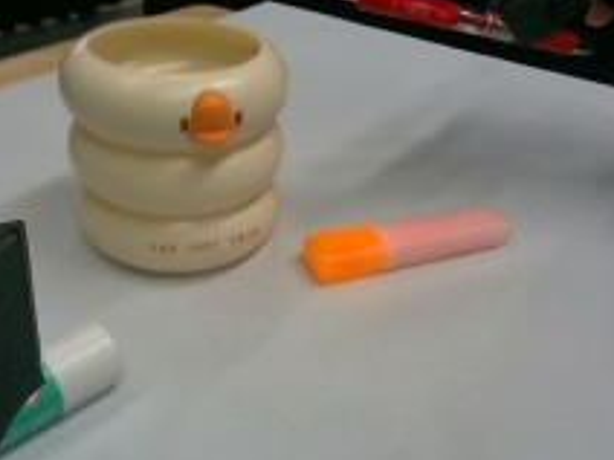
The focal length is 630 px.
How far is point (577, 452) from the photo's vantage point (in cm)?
23.9

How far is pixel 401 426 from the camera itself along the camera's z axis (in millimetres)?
241

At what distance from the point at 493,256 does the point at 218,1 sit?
4.516ft

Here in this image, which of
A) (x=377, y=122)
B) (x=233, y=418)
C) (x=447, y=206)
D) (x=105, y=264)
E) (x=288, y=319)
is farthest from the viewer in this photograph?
(x=377, y=122)

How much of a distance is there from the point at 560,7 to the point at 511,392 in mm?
180

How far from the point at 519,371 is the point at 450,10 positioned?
0.541ft

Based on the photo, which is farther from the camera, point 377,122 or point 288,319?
point 377,122

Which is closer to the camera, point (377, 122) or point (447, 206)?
point (447, 206)

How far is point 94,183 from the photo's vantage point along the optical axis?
0.278 meters

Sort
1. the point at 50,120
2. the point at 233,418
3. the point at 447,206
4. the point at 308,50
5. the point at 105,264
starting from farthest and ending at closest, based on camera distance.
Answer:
1. the point at 308,50
2. the point at 50,120
3. the point at 447,206
4. the point at 105,264
5. the point at 233,418

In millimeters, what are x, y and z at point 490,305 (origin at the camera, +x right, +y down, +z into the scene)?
(88, 36, 305)

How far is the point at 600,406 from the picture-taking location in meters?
0.259

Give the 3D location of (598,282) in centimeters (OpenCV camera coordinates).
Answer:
(15.0, 2.7, 32.9)

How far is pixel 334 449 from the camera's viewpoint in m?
0.230

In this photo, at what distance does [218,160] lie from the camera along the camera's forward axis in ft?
0.887

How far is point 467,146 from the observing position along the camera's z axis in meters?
0.448

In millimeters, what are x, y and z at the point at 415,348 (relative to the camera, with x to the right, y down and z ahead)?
(47, 52, 277)

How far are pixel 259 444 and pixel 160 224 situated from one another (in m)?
0.107

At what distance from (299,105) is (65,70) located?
0.239 m

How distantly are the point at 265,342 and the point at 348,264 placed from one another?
6.1 cm

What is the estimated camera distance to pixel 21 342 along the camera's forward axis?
0.270ft

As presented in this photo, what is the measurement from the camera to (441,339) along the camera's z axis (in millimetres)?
283

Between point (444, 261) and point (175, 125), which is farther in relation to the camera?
point (444, 261)
